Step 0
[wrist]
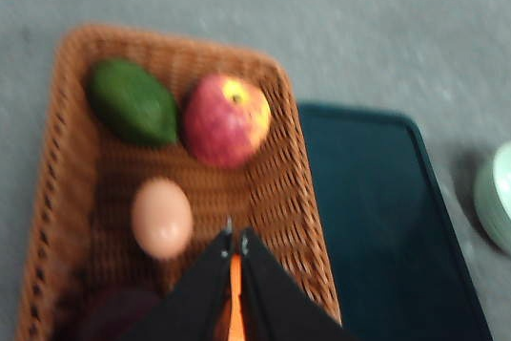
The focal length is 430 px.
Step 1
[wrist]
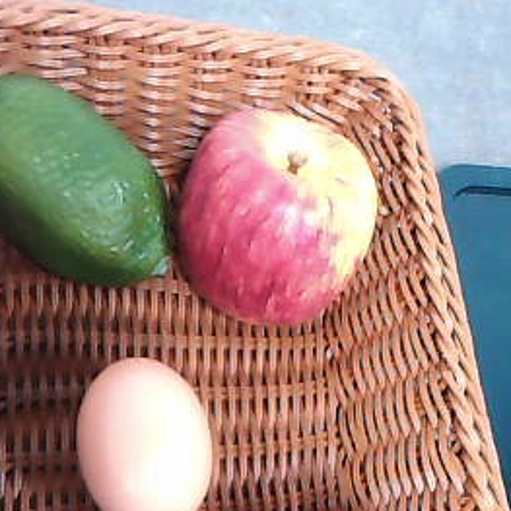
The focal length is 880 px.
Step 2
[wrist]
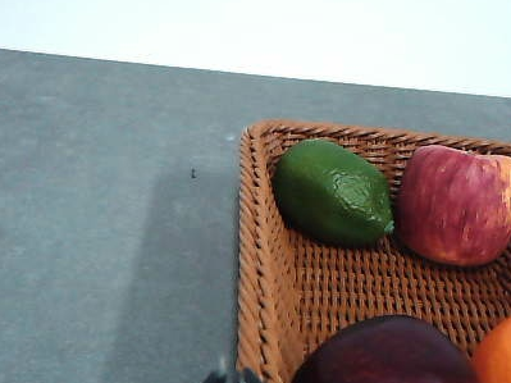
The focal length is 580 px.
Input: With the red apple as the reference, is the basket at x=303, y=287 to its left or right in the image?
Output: left
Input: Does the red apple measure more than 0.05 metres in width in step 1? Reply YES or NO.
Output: YES
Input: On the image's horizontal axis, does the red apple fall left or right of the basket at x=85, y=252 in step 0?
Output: right
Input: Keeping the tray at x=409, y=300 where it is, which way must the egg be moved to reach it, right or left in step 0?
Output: right
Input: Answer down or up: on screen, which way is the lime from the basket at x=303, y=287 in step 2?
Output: up
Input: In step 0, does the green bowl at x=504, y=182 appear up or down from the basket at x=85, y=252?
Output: up
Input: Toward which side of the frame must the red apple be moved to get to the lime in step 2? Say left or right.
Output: left
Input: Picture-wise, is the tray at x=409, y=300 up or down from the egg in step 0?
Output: down
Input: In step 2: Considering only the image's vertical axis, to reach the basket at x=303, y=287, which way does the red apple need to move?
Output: down
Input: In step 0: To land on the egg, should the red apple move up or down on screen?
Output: down
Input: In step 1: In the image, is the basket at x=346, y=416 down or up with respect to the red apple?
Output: down
